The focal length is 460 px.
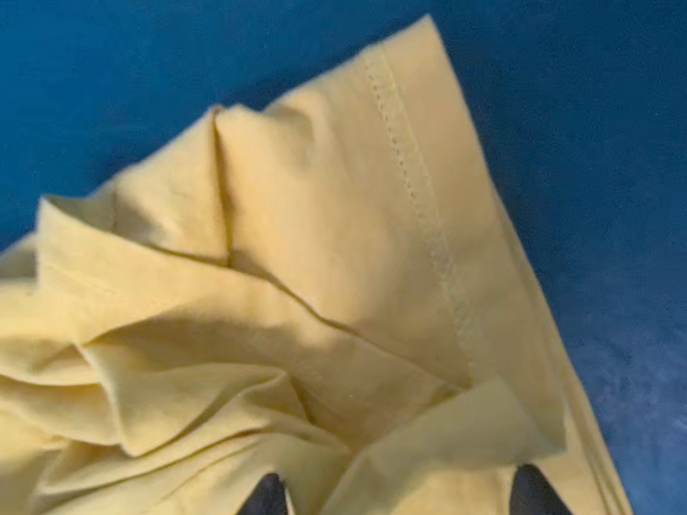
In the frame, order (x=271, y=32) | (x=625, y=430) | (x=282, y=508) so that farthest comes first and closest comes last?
(x=271, y=32)
(x=625, y=430)
(x=282, y=508)

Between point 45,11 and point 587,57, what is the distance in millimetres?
177

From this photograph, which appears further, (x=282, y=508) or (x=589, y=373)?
(x=589, y=373)

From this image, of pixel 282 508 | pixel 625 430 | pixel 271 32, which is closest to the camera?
pixel 282 508

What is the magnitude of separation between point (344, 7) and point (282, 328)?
0.294ft

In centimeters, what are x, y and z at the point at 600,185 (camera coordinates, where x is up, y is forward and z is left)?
(1.8, 11.4, -6.8)

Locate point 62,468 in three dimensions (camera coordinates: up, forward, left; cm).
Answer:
(-6.2, 15.4, 8.7)

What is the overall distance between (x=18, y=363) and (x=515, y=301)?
151 millimetres

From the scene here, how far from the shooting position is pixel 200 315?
138 millimetres

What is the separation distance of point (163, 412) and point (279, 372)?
3.3cm

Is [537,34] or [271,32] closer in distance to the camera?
[537,34]

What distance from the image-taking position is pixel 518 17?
117mm

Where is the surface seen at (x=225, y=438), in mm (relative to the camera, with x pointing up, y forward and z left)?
(-47, 133, 32)

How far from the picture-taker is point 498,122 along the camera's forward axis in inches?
4.76

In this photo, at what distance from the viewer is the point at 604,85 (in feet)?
0.37

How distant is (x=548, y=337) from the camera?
0.12 meters

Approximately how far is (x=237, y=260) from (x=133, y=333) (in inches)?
1.44

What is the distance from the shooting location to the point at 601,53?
112mm

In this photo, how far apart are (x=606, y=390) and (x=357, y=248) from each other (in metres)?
0.08

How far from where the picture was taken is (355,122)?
12.4 centimetres

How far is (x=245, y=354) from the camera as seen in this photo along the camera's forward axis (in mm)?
139

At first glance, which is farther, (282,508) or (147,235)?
(147,235)

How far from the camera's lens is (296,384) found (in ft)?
0.45
